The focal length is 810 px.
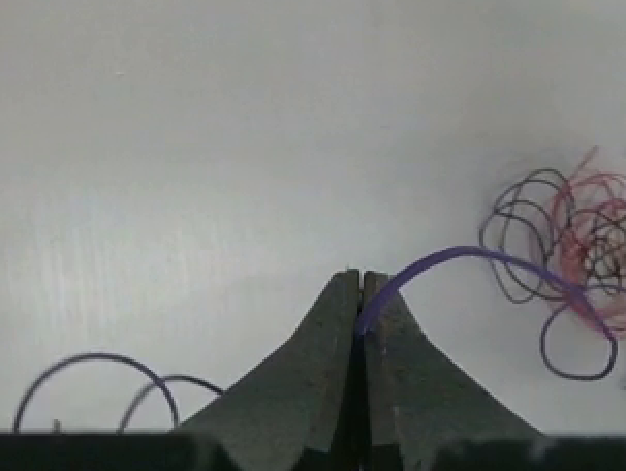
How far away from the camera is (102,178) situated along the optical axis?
441 mm

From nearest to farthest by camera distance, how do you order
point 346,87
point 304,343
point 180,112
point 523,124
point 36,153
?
point 304,343
point 36,153
point 180,112
point 346,87
point 523,124

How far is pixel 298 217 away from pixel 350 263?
0.045 m

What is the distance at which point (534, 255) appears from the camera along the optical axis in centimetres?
57.3

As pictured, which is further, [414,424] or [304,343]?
[304,343]

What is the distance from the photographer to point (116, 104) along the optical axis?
0.446 metres

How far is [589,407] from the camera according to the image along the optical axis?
1.956 ft

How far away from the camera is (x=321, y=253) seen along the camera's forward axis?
0.498 meters

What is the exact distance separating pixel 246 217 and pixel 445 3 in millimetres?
212

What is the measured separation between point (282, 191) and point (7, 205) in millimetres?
153

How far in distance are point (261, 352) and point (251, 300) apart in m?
0.031

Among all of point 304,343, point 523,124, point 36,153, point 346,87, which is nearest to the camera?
point 304,343

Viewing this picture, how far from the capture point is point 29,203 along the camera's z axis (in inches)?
16.69

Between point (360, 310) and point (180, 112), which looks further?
point (180, 112)

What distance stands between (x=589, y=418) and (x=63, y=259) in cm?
39.2

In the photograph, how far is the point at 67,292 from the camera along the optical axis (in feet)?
1.415

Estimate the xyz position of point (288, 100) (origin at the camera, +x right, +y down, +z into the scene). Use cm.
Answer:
(-1.8, -8.2, 49.3)

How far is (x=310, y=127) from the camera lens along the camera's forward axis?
499mm

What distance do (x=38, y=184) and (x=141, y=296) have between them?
80 mm

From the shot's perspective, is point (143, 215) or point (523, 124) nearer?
point (143, 215)

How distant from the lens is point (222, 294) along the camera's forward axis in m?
0.469

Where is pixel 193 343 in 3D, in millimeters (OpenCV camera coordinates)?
(-70, 61, 461)

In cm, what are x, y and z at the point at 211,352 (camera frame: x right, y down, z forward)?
(-6.0, 6.6, 46.6)
